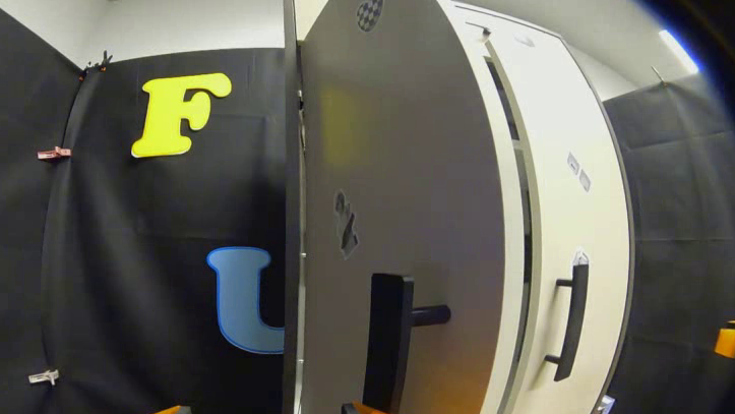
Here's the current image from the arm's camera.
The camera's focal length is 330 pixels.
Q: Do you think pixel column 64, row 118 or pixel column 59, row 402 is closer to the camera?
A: pixel column 59, row 402
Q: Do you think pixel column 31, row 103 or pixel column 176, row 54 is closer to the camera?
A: pixel column 31, row 103
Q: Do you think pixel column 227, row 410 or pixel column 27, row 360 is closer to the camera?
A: pixel column 27, row 360
